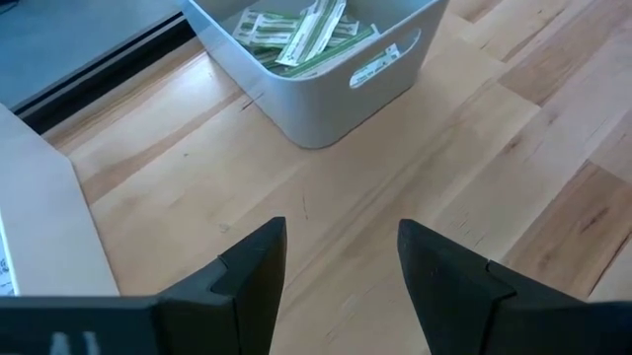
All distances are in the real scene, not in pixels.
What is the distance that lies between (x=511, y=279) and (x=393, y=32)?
15.0cm

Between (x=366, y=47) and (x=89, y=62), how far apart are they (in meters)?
0.26

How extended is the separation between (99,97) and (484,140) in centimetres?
32.8

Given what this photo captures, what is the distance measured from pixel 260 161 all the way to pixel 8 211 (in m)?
0.14

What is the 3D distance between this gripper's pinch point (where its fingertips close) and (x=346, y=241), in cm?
10.1

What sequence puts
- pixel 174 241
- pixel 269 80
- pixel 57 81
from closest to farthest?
pixel 269 80 < pixel 174 241 < pixel 57 81

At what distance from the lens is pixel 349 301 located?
0.628 feet

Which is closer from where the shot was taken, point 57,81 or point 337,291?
point 337,291

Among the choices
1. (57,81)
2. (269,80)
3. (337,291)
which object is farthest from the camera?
(57,81)

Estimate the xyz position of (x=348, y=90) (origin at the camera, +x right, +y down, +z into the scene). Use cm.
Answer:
(1.8, -5.5, 19.4)

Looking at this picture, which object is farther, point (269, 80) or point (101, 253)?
point (101, 253)

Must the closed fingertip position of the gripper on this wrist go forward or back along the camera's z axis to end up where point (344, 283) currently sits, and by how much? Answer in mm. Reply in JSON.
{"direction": "forward", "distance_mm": 87}

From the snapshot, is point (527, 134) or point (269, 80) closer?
point (269, 80)

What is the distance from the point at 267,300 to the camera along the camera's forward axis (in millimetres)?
78

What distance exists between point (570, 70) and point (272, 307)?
11.75 inches

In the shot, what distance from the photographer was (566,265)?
0.619 ft

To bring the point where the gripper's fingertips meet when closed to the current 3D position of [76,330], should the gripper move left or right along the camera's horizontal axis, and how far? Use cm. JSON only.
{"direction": "left", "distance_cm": 3.6}

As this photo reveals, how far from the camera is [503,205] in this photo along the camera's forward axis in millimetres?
209

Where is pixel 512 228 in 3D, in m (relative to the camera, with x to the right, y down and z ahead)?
(0.123, 0.030, 0.202)

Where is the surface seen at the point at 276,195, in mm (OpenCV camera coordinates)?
(-29, 11, 227)

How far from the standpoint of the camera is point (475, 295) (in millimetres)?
64

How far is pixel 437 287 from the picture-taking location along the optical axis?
7.8 cm

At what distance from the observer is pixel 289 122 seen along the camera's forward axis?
0.711 feet

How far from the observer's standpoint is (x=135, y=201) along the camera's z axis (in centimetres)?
23.5

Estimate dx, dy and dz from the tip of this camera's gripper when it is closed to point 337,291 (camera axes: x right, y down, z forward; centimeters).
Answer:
(0.1, 4.8, 8.5)

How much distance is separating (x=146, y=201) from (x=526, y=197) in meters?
0.27

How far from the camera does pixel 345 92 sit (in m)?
0.19
